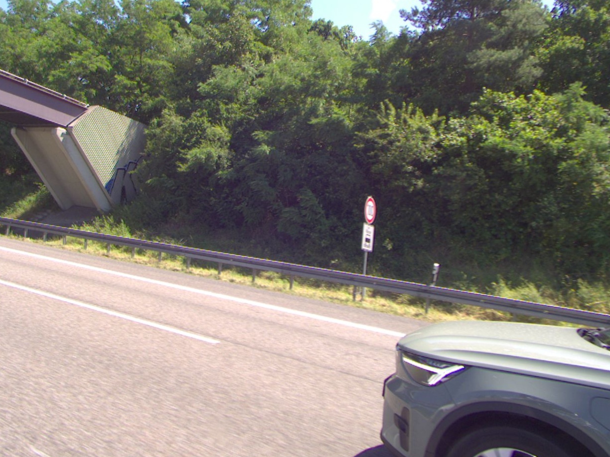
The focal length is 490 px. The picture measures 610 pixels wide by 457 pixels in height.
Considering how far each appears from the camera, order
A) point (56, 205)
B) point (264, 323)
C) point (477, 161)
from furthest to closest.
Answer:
point (56, 205)
point (477, 161)
point (264, 323)

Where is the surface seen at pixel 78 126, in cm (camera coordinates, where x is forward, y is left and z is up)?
(2294, 1096, 479)

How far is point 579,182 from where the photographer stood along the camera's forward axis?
16.4 meters

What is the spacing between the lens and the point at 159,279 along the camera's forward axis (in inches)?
513

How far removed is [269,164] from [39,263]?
10071mm

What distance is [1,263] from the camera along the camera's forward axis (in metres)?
11.6

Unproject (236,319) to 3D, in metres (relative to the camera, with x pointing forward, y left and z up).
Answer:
(8.65, 1.22, -1.55)

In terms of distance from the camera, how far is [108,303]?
324 inches

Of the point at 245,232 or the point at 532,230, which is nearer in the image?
the point at 532,230

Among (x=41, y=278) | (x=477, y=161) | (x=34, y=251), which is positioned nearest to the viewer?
(x=41, y=278)

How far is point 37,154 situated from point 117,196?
15.3ft

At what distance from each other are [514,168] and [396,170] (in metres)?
5.47

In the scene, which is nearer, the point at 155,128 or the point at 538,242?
the point at 538,242

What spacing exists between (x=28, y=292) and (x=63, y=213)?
20.4 meters

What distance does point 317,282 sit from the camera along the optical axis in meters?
16.5

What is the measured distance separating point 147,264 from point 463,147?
11219 mm

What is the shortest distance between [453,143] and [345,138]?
14.8ft

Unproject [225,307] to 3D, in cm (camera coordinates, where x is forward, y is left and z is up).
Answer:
(981, 161, -154)

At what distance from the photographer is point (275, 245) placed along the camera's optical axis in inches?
774

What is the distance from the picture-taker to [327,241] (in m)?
17.6

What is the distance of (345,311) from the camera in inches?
459

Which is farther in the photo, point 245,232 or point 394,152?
point 245,232

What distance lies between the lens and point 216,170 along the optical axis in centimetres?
2143
